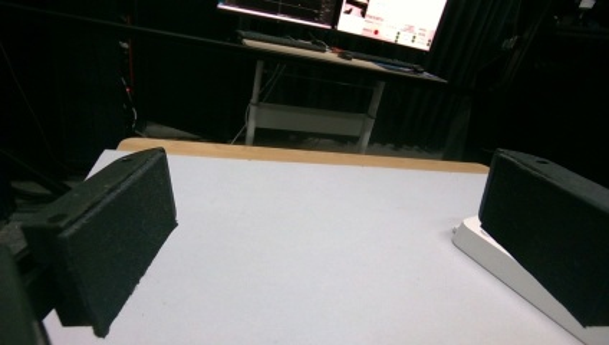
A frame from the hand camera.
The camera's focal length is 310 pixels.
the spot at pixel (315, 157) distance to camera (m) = 0.59
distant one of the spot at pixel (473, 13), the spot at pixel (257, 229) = spot at pixel (473, 13)
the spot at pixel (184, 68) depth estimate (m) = 1.94
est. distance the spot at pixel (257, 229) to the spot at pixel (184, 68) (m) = 1.88
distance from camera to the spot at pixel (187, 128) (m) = 2.11
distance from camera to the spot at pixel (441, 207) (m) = 0.49
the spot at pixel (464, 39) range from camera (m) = 2.36
